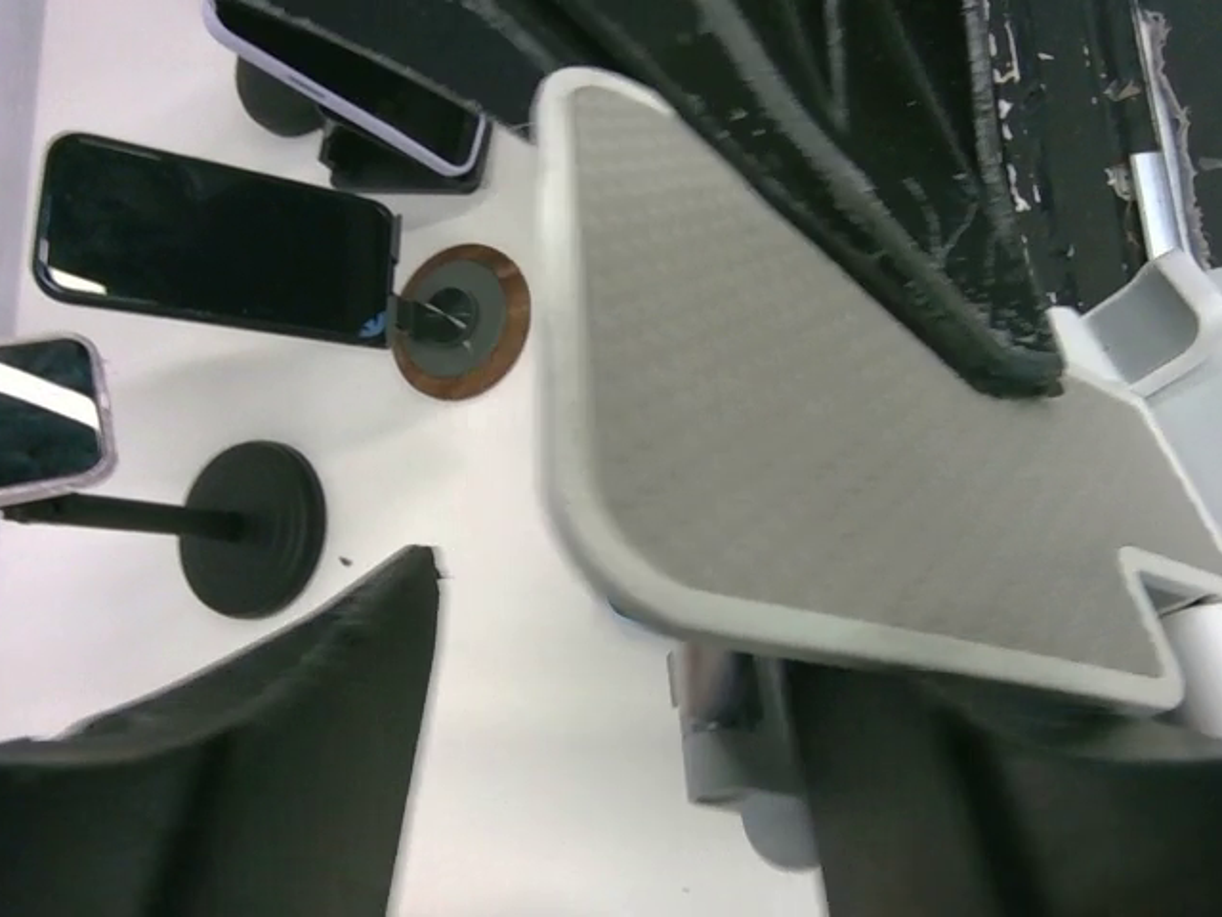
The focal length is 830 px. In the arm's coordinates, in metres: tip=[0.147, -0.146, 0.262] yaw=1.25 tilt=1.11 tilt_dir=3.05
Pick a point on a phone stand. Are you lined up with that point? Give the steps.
Phone stand: pixel (249, 520)
Spot straight below the gripper: (847, 587)
Error right in the picture: about -0.353 m
Error up in the picture: about 0.045 m
Picture right, in the arm's axes = (cos(yaw), sin(yaw)) = (cos(1.25), sin(1.25)) = (0.315, 0.949)
Picture up, in the arm's axes = (-sin(yaw), cos(yaw)) = (-0.949, 0.315)
Move = error right * picture right + error up * picture up = -0.353 * (0.315, 0.949) + 0.045 * (-0.949, 0.315) = (-0.154, -0.321) m
Goal = tip + move = (0.147, -0.146) + (-0.154, -0.321) = (-0.007, -0.467) m
Distance to move = sqrt((-0.154)^2 + (-0.321)^2) = 0.356 m
Lined up (within 0.02 m)? 0.356 >= 0.02, so no
